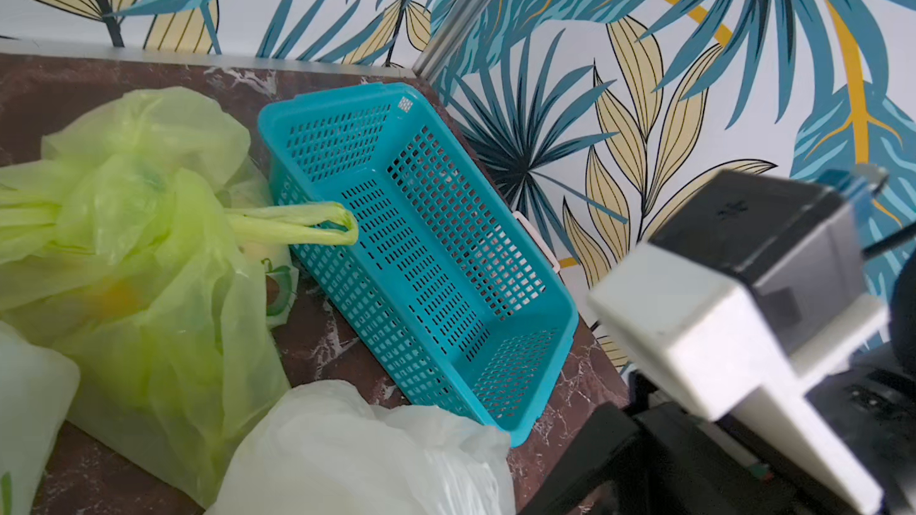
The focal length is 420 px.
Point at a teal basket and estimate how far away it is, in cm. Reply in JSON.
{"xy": [444, 287], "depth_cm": 56.3}
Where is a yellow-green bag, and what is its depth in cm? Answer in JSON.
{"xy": [116, 245], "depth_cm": 22.4}
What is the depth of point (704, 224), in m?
0.098
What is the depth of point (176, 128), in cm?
25.7
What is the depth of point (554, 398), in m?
0.609
